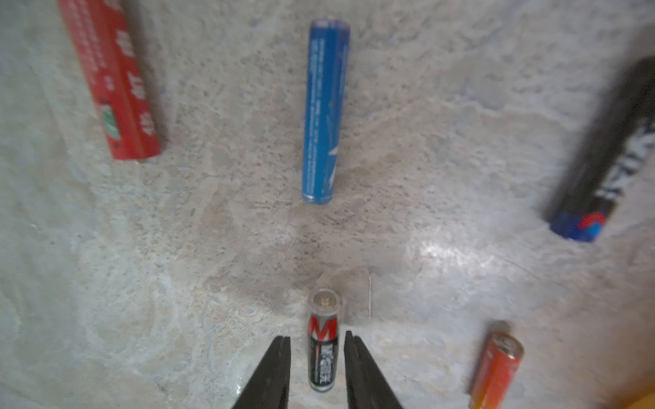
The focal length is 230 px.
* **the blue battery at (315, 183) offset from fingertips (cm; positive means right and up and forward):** [-0.2, +6.4, +0.2]
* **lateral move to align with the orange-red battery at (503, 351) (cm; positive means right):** +6.9
